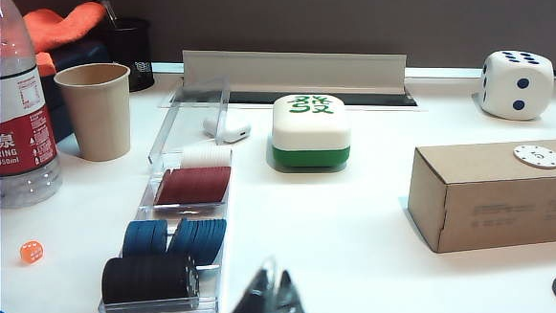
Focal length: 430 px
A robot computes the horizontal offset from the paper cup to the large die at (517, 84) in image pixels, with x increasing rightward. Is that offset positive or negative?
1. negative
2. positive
2.
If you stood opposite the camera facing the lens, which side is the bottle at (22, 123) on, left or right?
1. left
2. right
2.
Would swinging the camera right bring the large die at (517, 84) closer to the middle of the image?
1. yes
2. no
1.
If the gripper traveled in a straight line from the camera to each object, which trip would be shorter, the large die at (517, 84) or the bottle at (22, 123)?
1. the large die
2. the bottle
2.
